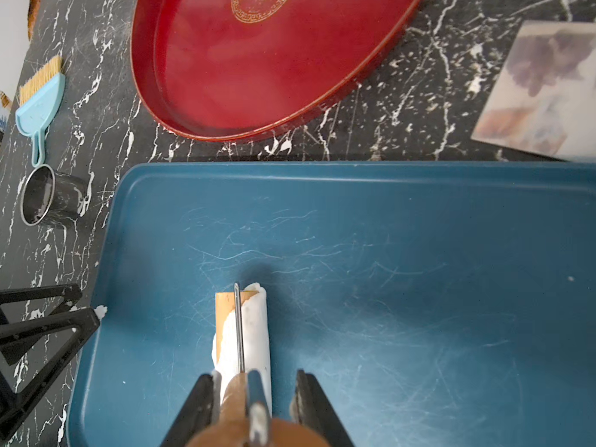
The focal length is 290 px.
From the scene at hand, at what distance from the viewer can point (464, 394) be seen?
0.164 metres

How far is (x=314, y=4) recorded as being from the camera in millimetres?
241

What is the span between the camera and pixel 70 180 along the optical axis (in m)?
0.315

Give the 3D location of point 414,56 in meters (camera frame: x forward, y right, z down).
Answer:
(0.209, 0.077, -0.106)

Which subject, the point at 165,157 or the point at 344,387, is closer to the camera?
the point at 344,387

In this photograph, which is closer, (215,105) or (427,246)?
(427,246)

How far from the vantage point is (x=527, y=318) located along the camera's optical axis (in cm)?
16.2

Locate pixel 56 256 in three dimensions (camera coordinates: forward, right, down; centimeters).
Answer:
(31.1, -29.1, 3.7)

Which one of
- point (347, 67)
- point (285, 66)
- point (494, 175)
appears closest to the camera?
point (494, 175)

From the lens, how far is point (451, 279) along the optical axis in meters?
0.175

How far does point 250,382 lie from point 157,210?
0.224 metres

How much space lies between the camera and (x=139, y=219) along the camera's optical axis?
10.50 inches

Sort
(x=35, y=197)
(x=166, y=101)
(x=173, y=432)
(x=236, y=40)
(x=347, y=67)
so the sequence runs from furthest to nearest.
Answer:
(x=35, y=197) → (x=166, y=101) → (x=236, y=40) → (x=347, y=67) → (x=173, y=432)

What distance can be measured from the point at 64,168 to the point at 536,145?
46.2 cm

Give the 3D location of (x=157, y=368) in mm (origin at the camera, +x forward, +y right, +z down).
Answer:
(229, -119, 114)

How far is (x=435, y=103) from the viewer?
0.653 ft

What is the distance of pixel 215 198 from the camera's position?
0.239 m

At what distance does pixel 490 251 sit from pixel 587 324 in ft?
0.151

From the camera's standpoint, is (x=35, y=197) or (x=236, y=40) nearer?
(x=236, y=40)

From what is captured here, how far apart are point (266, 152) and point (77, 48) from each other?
1.222 feet

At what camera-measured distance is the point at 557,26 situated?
186mm

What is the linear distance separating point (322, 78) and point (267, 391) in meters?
0.206

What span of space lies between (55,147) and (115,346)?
28.2cm
